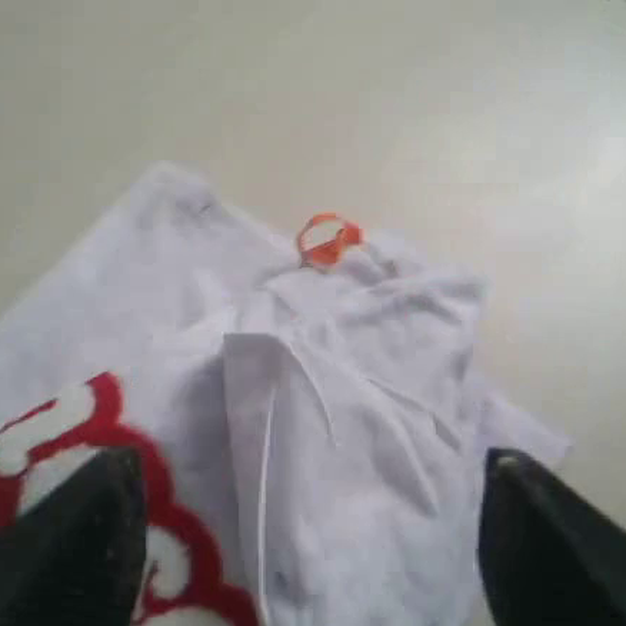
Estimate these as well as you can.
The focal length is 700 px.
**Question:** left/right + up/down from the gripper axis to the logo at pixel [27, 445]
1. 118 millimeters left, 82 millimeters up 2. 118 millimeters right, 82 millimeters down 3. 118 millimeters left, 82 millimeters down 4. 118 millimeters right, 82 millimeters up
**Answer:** 3. 118 millimeters left, 82 millimeters down

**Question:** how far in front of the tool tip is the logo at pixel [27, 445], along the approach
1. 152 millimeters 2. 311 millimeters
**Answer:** 1. 152 millimeters

